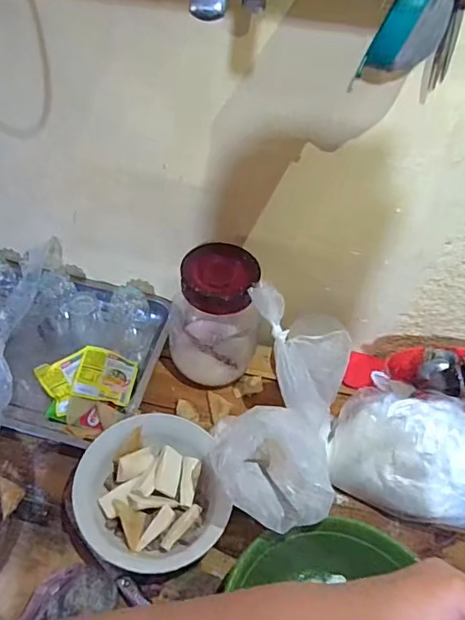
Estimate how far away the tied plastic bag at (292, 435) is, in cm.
56.8
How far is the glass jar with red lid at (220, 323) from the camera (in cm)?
71.0
